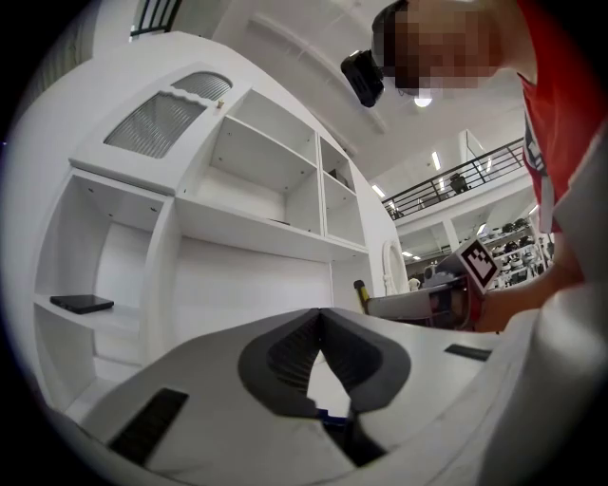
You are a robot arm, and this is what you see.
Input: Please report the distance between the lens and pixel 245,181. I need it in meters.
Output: 0.576 m.
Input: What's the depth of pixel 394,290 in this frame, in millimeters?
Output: 1143 mm.
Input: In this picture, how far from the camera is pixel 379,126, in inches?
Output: 136.0 in.
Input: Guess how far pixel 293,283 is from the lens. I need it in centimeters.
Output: 59.4 cm.
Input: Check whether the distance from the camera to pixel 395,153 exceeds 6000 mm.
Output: Nope.
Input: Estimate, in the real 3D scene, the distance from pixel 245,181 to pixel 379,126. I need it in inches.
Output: 197.8 in.
